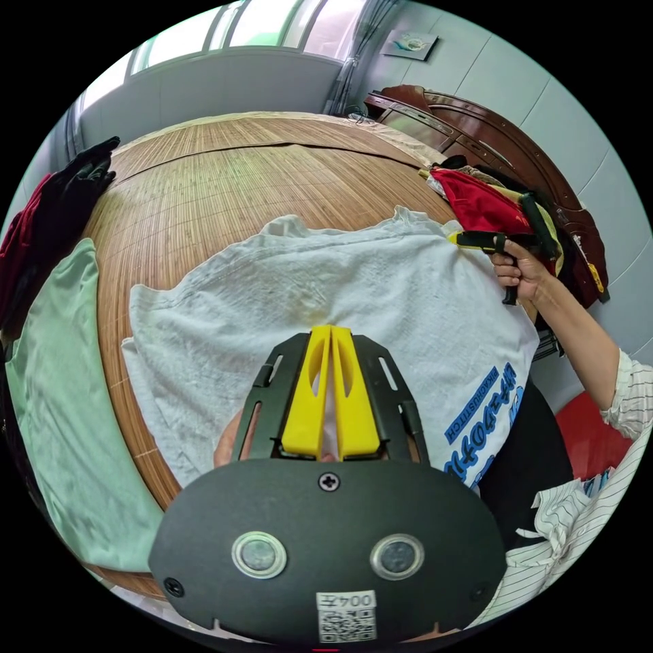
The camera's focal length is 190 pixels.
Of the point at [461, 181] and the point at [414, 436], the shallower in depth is the point at [414, 436].
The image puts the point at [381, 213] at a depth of 359 millimetres.
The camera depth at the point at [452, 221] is 403 millimetres.
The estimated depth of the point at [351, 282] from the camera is 235 millimetres.
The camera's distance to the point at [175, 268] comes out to 194 millimetres.
